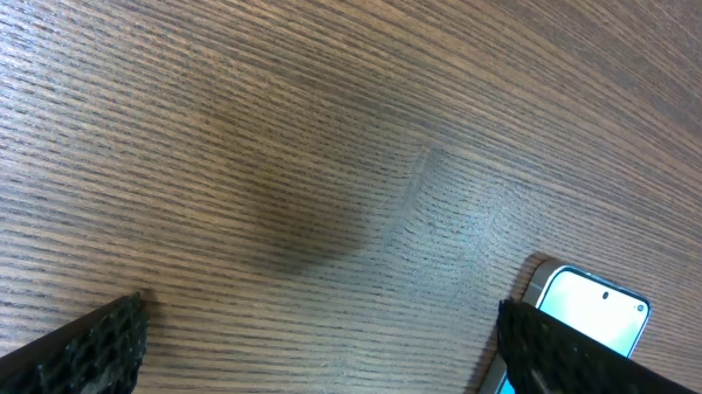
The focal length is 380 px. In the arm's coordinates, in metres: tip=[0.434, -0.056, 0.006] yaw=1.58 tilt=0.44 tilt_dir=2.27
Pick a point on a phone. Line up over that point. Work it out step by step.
Phone: at (593, 305)
Going straight down, the gripper lands at: (301, 284)
Gap right in the picture ~ 0.124 m
Gap up in the picture ~ -0.025 m
Picture right, in the arm's axes = (cos(yaw), sin(yaw)) = (cos(1.58), sin(1.58)) = (-0.009, 1.000)
Picture up, in the arm's axes = (-sin(yaw), cos(yaw)) = (-1.000, -0.009)
Move = gap right * picture right + gap up * picture up = 0.124 * (-0.009, 1.000) + (-0.025) * (-1.000, -0.009) = (0.024, 0.124) m
Goal = tip + move = (0.434, -0.056) + (0.024, 0.124) = (0.458, 0.068) m
Distance to move = sqrt(0.024**2 + 0.124**2) = 0.126 m
Lined up already (within 0.02 m)? 0.126 >= 0.02, so no
